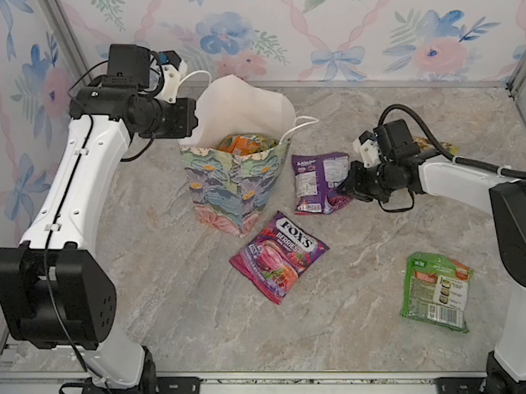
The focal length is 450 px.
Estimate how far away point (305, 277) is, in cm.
88.8
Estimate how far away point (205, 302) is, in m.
0.863
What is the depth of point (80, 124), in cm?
54.6
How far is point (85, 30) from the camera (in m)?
1.130
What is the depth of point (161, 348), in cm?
81.4
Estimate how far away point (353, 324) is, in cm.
83.8
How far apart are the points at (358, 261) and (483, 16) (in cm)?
67.8
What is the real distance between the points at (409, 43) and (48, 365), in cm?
106.3
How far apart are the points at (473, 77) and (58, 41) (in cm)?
110.8
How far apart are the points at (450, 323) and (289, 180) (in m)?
0.432
